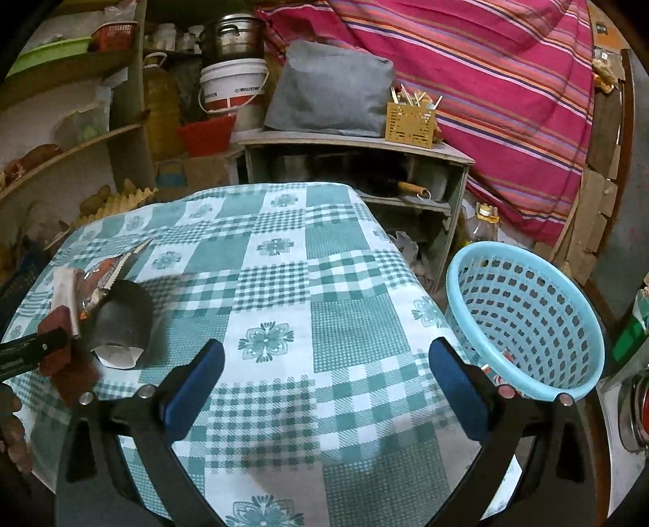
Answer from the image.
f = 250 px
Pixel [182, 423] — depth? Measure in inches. 2.4 inches
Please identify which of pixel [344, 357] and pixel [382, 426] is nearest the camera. Pixel [382, 426]
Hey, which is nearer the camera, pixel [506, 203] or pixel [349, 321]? Pixel [349, 321]
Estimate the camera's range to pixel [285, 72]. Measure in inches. 28.2 inches
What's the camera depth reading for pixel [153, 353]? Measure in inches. 7.2 inches
